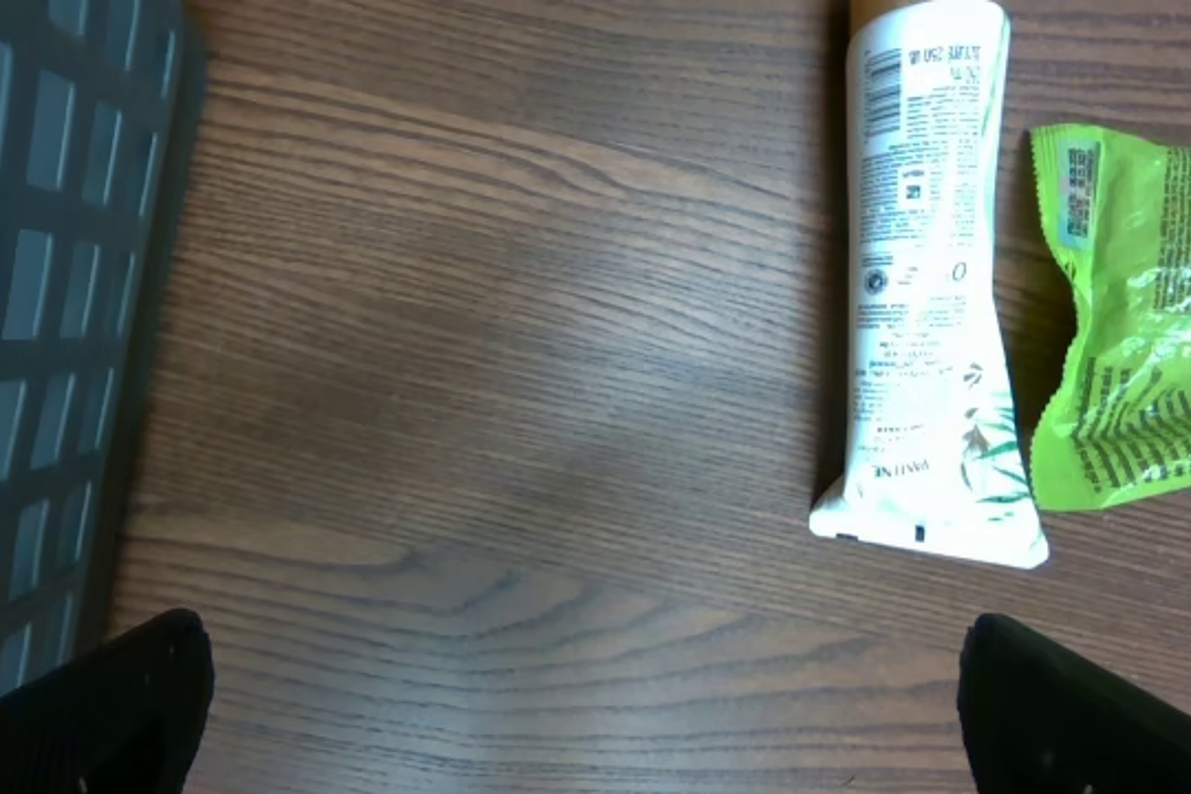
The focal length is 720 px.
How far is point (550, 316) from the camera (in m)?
0.271
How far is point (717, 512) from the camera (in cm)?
27.8
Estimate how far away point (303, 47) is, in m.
0.261
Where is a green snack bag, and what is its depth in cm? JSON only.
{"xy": [1159, 422], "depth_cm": 25.6}
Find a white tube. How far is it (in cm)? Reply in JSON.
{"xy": [929, 495], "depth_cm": 24.1}
